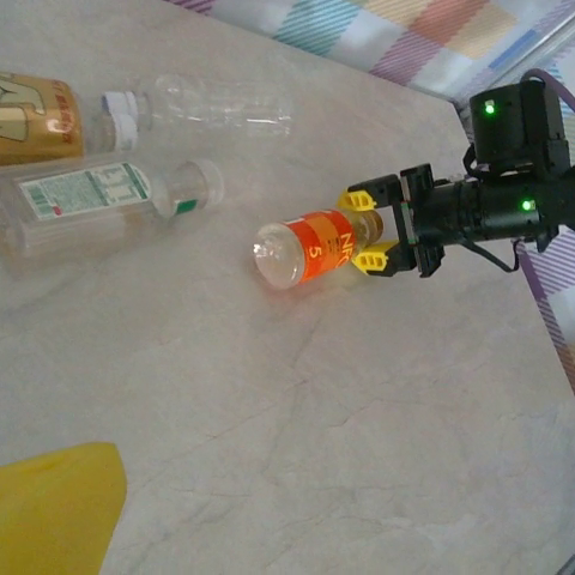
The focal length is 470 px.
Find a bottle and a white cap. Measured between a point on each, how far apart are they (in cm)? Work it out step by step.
Bottle: at (296, 250), depth: about 38.9 cm
White cap: at (117, 102), depth: about 37.0 cm
Gap across the image: about 18.2 cm
Depth gap = 38.9 - 37.0 = 1.9 cm
Total distance = sqrt(gap across the image^2 + depth gap^2) = sqrt(18.2^2 + 1.9^2) = 18.3 cm
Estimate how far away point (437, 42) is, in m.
0.71
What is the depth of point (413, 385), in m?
0.51
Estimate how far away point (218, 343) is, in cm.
38.2
